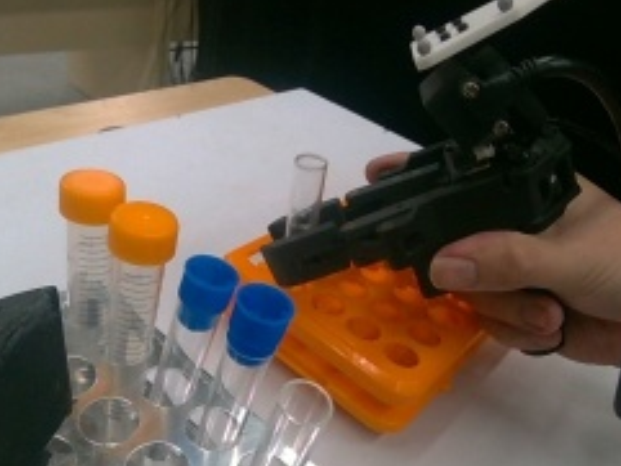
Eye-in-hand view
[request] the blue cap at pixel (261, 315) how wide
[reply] 0.5 inches
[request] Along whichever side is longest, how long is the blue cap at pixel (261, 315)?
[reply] 0.9 inches
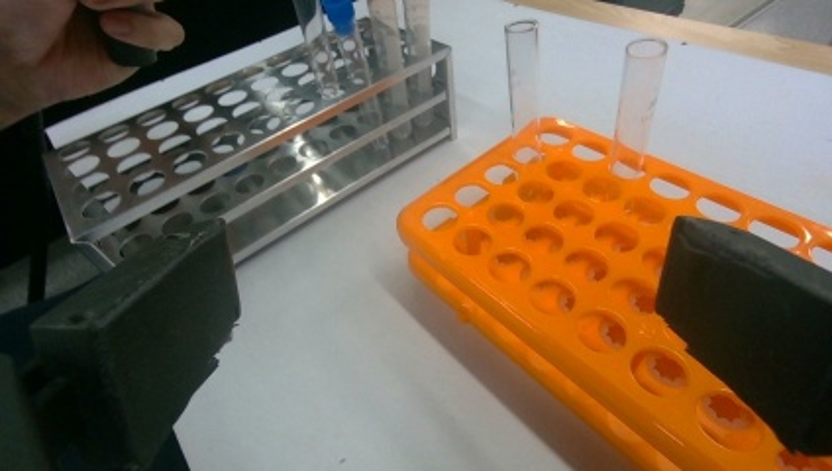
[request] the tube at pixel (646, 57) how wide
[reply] 0.6 inches
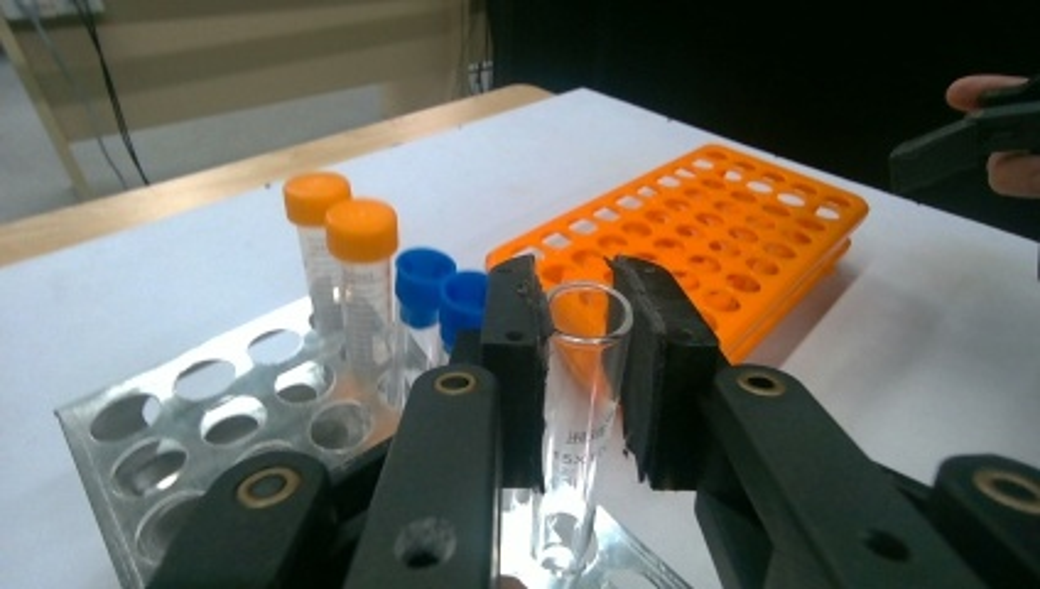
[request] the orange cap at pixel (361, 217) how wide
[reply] 0.8 inches
